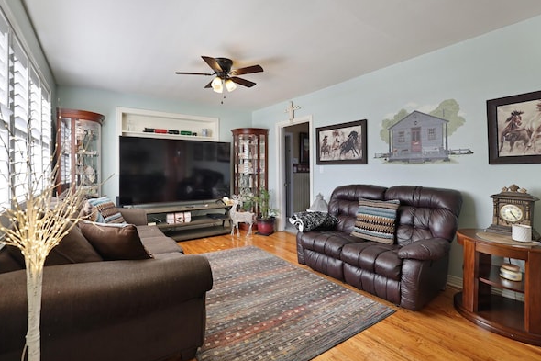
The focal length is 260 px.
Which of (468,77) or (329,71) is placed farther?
(329,71)

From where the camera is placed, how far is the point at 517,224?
209 cm

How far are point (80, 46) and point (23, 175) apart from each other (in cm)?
155

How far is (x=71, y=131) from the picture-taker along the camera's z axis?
12.4 ft

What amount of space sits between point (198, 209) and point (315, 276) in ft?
8.59

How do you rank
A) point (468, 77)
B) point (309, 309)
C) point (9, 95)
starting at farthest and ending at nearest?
point (468, 77) > point (309, 309) > point (9, 95)

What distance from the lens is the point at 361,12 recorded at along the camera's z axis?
2151mm

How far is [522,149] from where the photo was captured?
7.73 feet

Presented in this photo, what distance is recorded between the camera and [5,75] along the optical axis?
162 cm

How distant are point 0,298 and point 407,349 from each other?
2.27 metres

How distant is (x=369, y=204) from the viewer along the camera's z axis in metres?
3.03

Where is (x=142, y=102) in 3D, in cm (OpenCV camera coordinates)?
(-225, -137, 457)

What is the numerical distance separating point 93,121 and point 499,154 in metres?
5.09

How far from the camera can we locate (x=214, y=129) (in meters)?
5.41

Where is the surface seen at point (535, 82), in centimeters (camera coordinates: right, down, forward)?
(231, -86, 229)

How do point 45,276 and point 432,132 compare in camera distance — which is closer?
point 45,276

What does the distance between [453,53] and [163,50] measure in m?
3.10

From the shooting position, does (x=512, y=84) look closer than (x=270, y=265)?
Yes

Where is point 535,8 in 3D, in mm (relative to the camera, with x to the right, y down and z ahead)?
(2177, -1412, 2148)

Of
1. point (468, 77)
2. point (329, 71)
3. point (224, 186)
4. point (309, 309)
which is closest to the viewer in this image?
point (309, 309)

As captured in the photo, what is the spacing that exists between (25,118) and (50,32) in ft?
3.17

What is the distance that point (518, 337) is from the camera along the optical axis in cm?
187

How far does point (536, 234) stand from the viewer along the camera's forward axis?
212 cm
